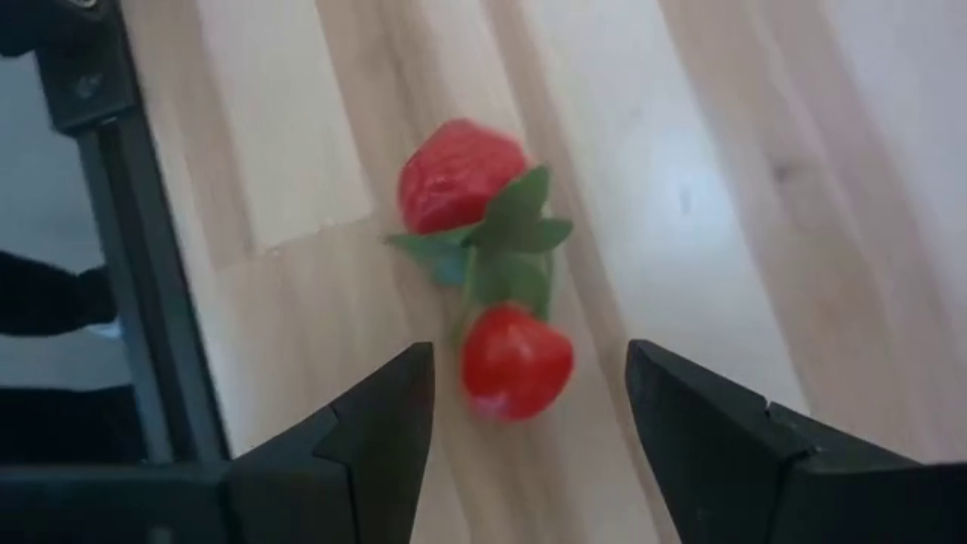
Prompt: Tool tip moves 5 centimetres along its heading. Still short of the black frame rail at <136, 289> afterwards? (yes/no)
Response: no

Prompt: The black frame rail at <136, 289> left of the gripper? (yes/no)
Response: yes

